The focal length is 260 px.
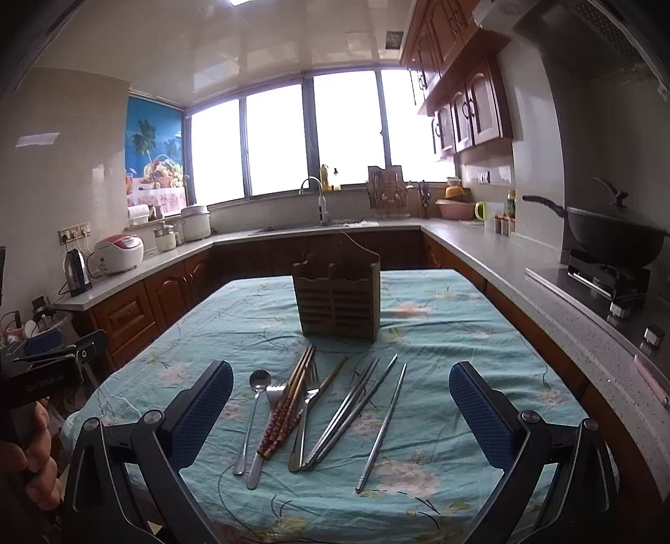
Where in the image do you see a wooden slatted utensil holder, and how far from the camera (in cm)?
(338, 302), 42.1 cm

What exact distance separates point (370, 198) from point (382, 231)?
427 millimetres

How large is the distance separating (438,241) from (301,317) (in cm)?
79.9

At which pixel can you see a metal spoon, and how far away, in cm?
(259, 380), 34.3 cm

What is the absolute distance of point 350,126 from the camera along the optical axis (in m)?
1.840

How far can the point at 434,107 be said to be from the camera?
1.375 metres

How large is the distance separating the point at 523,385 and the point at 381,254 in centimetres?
125.1

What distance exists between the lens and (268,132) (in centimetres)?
191.1

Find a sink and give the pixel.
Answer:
[314, 226]

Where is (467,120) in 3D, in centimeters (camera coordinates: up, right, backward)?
(84.9, 65.1, -100.2)

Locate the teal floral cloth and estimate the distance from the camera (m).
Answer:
[440,335], 0.414 m

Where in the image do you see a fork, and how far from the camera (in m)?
[303, 426], 0.259 m

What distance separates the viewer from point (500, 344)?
360 mm

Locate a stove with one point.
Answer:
(593, 278)

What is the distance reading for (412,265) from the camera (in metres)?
1.461

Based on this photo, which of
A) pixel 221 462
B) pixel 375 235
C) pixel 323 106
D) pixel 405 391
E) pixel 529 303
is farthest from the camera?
pixel 323 106

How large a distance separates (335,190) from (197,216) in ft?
3.698

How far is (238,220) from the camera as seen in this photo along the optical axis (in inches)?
81.79

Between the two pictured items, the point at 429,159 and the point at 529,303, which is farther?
the point at 429,159

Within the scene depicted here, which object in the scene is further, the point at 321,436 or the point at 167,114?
the point at 167,114

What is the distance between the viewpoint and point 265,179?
80.86 inches

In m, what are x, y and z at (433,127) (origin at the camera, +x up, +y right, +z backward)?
(1.156, 0.679, -1.523)

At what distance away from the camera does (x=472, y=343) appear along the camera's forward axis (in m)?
0.378
